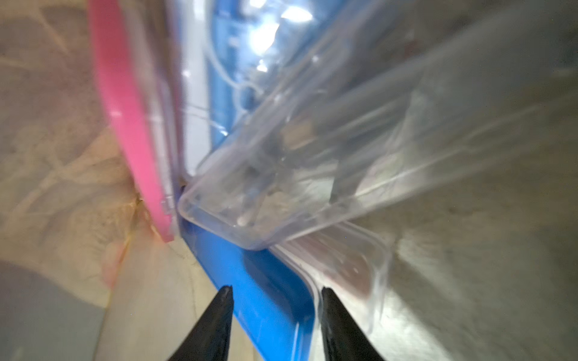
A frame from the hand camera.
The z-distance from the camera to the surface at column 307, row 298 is 10 centimetres.
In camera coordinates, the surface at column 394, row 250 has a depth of 11 centimetres.
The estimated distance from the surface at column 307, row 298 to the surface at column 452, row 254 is 7 centimetres.
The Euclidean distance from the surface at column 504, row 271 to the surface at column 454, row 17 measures 9 centimetres.
